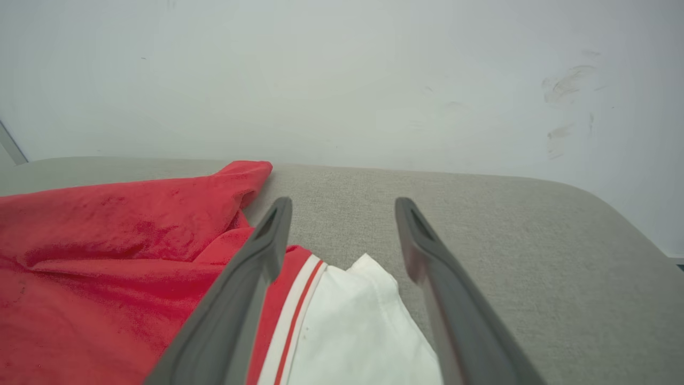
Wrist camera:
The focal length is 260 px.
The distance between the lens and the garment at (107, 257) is 222 mm.
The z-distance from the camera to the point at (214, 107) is 585 mm.
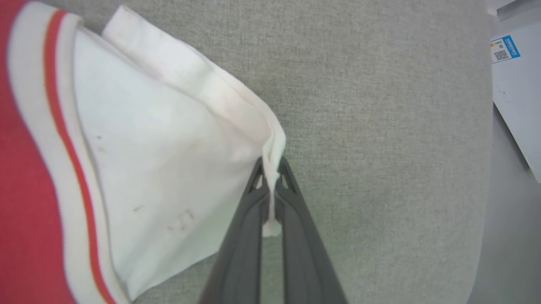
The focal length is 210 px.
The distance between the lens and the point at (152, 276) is 104 mm.
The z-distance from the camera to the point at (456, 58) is 157 mm.
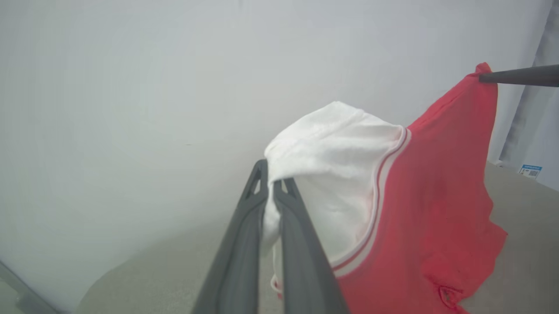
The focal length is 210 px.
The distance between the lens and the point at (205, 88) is 539 mm.
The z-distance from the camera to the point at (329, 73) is 602 mm.
